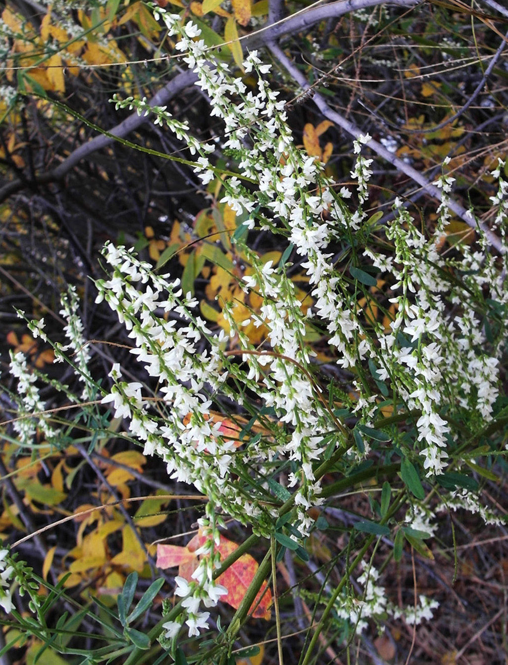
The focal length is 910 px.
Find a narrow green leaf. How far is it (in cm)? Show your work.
Location: (127, 596)
Opposite edges: (122, 624), (134, 570)
Size in the image = √((134 - 122)² + (624 - 570)²) = 55 px
Real size ≈ 2.4 cm
Distance = focal length · real size / size in the image = 910 · 2.4 / 55 = 39.7 cm
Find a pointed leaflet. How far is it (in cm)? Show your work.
Location: (227, 578)
Opposite edges: (159, 545), (271, 599)
Size in the image = √((271 - 159)² + (599 - 545)²) = 124 px
Real size ≈ 6.5 cm
Distance = focal length · real size / size in the image = 910 · 6.5 / 124 = 47.7 cm
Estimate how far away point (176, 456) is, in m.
0.39
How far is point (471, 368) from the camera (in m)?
0.48
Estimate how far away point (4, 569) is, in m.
0.37
